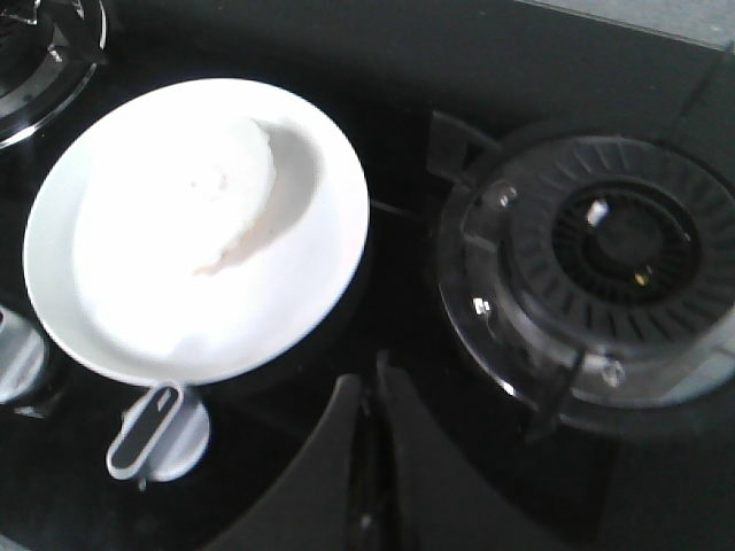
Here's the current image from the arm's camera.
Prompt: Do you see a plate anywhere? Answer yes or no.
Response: yes

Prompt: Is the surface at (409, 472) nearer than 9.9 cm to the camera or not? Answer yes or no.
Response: yes

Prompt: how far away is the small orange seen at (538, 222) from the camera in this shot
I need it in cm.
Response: not found

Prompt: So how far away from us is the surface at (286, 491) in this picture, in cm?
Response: ~7.3 cm

